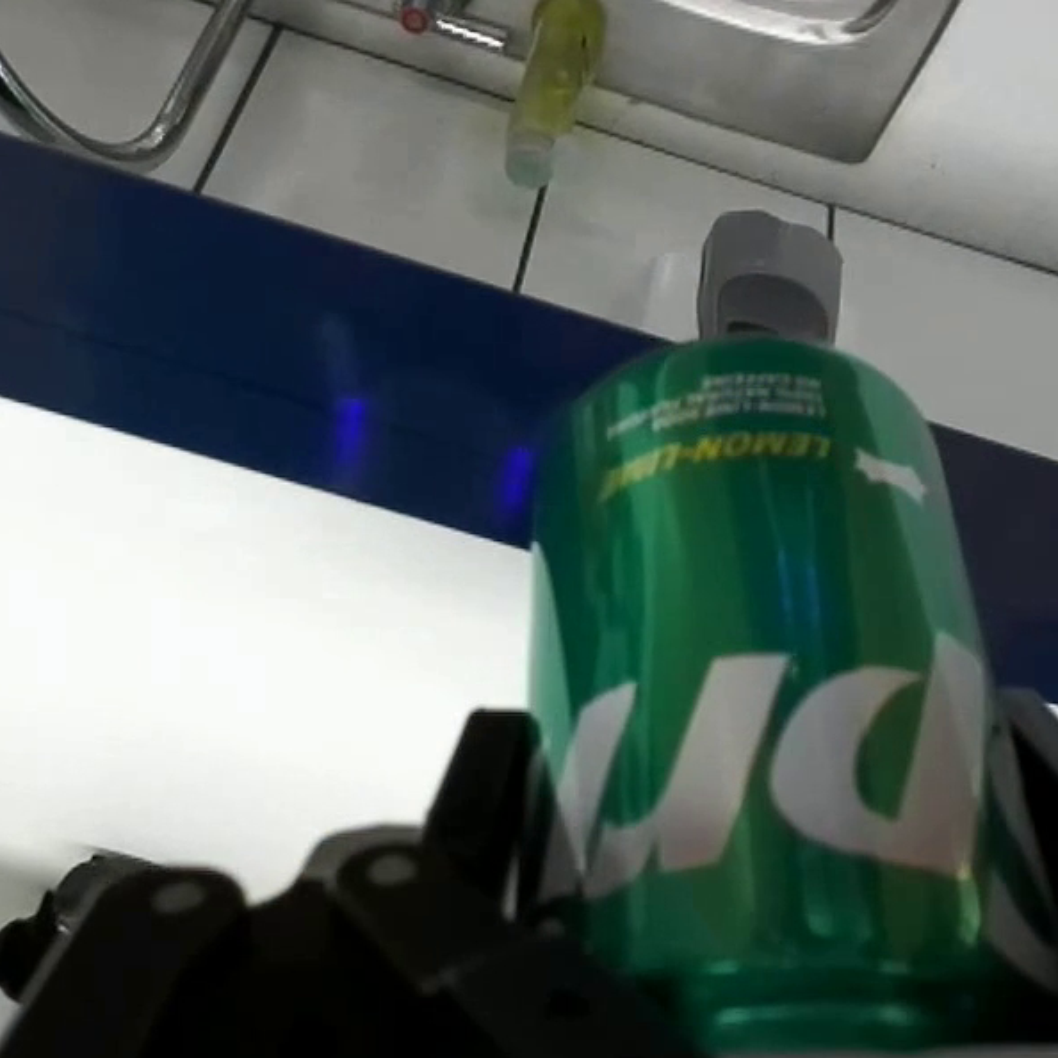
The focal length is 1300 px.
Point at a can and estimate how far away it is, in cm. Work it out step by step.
Pixel: (763, 570)
Edges: (540, 771), (983, 658)
Span in pixels = sqrt((983 - 540)**2 + (771 - 658)**2) = 457 px
Physical span ~ 5.1 cm
Depth = focal length * physical span / span in pixels = 1300 * 5.1 / 457 = 14.5 cm
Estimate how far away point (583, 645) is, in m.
0.152
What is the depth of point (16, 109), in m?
0.581
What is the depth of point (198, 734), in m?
0.352
